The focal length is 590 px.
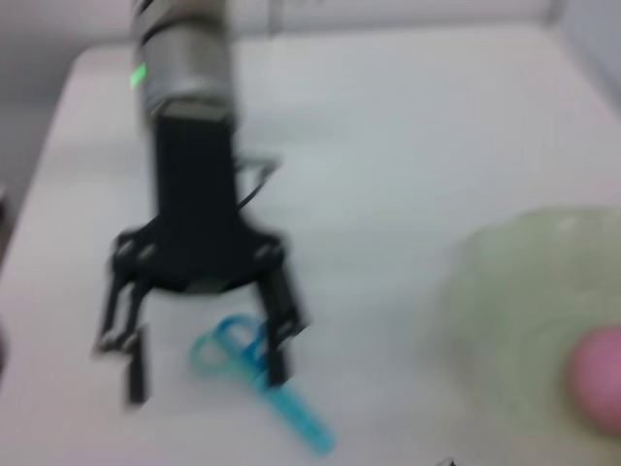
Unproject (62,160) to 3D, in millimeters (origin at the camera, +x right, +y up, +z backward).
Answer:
(-252, 73, -586)

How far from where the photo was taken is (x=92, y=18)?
692 mm

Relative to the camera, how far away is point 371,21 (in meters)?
0.805

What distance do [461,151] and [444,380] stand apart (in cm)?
27.9

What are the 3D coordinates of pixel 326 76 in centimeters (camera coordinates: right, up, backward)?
(1.1, 19.4, -72.1)

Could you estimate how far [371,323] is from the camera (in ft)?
1.472

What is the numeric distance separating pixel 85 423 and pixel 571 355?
0.341 meters

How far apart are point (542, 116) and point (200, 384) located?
1.629 ft

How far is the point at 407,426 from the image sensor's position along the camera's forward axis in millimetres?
393

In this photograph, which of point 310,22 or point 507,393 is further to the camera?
point 310,22

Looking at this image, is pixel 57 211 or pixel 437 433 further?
pixel 57 211

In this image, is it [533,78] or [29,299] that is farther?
[533,78]

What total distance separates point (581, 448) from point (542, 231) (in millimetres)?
208

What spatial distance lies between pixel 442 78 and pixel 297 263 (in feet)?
1.176

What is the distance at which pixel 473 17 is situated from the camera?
2.746 ft

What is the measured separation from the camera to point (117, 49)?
0.755 m

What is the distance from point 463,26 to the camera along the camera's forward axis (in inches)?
32.92

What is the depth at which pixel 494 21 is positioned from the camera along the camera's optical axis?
84.5 centimetres

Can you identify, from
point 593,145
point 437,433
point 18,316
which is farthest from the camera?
point 593,145

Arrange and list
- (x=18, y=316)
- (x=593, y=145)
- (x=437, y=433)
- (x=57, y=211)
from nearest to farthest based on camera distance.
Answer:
(x=437, y=433)
(x=18, y=316)
(x=57, y=211)
(x=593, y=145)

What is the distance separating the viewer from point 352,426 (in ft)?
1.289

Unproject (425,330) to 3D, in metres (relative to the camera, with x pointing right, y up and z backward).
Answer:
(0.082, -0.073, -0.446)

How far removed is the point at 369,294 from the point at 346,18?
46.5 cm
